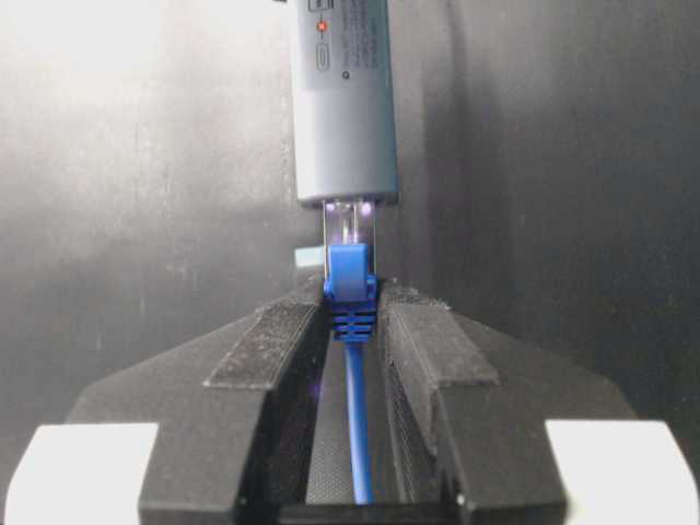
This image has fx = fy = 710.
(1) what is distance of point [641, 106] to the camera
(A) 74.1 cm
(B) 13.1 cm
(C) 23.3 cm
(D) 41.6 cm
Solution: C
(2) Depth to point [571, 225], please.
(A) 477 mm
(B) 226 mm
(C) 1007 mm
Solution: B
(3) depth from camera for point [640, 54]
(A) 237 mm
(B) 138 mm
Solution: A
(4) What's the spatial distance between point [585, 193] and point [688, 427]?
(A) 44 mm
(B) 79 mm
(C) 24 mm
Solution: B
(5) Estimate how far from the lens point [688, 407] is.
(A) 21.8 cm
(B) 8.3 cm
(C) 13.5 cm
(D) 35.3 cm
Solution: A
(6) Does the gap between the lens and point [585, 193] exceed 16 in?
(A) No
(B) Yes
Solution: A
